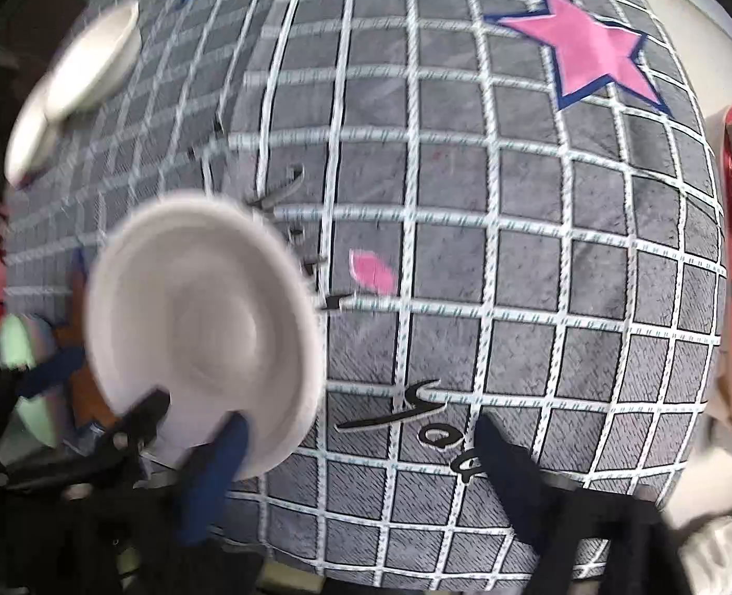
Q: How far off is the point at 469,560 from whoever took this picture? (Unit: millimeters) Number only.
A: 168
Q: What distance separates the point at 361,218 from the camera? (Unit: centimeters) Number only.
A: 16.1
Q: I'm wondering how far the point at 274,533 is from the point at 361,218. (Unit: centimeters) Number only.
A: 22.6
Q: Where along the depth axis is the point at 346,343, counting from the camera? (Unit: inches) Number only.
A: 6.6
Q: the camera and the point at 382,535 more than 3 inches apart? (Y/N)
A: Y
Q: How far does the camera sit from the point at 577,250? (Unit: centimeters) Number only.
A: 14.8
